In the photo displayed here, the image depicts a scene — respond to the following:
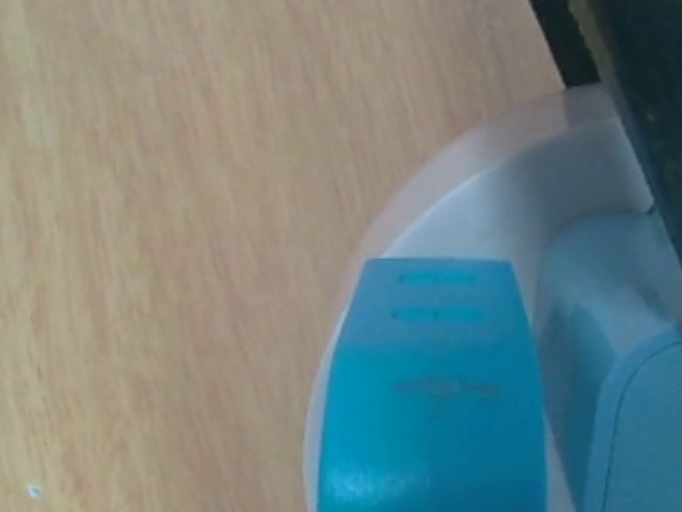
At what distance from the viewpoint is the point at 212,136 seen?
275mm

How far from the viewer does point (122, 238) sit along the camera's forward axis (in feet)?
0.831

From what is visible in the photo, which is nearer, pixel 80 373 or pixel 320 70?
pixel 80 373

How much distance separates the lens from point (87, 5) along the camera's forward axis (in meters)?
0.272

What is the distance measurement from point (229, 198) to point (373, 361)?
0.202m

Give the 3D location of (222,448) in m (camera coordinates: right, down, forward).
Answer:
(-0.032, 0.052, 0.245)

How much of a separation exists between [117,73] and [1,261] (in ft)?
0.213

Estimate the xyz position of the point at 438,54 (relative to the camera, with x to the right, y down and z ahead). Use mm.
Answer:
(34, -69, 323)

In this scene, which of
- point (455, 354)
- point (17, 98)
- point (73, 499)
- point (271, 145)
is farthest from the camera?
point (271, 145)

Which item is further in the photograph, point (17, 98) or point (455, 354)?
point (17, 98)

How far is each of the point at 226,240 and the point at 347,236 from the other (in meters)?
0.039

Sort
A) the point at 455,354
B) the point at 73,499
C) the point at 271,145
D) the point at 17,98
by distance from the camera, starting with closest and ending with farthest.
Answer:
the point at 455,354, the point at 73,499, the point at 17,98, the point at 271,145

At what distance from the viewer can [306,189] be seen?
0.282 m

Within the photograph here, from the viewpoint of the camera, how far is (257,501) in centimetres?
24.4

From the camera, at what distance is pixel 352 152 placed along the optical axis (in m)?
0.294

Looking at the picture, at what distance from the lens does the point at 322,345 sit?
26.8cm

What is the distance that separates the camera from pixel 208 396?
0.249 metres

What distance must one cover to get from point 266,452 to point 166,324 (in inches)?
1.73

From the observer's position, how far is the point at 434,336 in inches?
3.05

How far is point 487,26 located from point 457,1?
14 millimetres

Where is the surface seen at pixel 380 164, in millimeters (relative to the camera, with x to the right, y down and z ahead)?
(13, -29, 298)

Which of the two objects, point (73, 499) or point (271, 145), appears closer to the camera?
point (73, 499)
